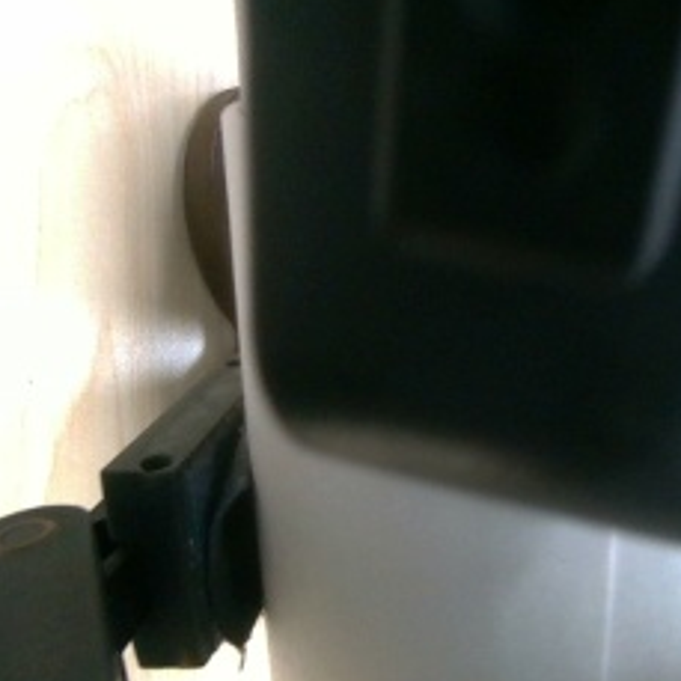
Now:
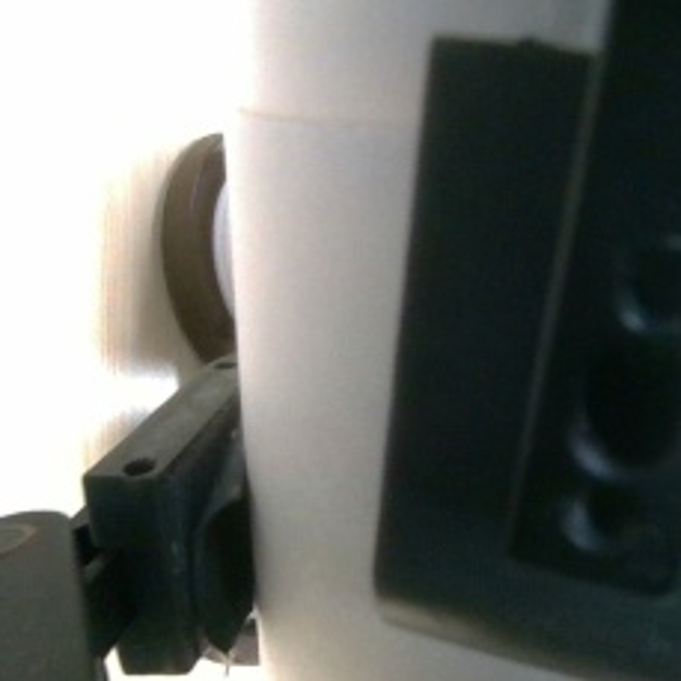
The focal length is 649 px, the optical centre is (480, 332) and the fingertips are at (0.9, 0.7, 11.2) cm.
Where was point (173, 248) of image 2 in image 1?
[196, 195]
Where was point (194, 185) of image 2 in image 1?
[216, 137]
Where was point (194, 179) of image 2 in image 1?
[215, 128]
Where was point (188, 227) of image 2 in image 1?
[210, 179]
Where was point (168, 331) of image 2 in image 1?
[191, 286]
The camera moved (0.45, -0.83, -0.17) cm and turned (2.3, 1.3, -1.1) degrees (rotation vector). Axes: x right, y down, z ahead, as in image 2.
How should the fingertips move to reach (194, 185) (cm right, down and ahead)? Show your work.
Same point in image 1: (216, 137)
Lens distortion: small
Without the rotation = (216, 137) rotated by (-2.3, -1.3, 1.1) degrees = (205, 158)
Disparity in y = 158 - 185 = -27 px
Pixels from centre = 158 - 332 = -174 px
Depth = (focal length * move down - pixels from centre * move ahead) / disparity = (649 * (-0.83) - (-174) * (-0.17)) / (-27) = (-538.67 - 29.58) / (-27) = -568.25 / (-27) = 21.0 cm
Right of the camera = (x - centre x) * depth / focal length = (194 - 480) * 21.0 / 649 = -9.3 cm
Down from the camera = (y - centre y) * depth / focal length = (185 - 332) * 21.0 / 649 = -4.8 cm
From the fingertips = (right, down, depth) - fingertips = (-9.3, -4.8, 21.0) - (0.9, 0.7, 11.2) = (-10.2, -5.5, 9.8) cm
Would the fingertips close on that exact spot? no
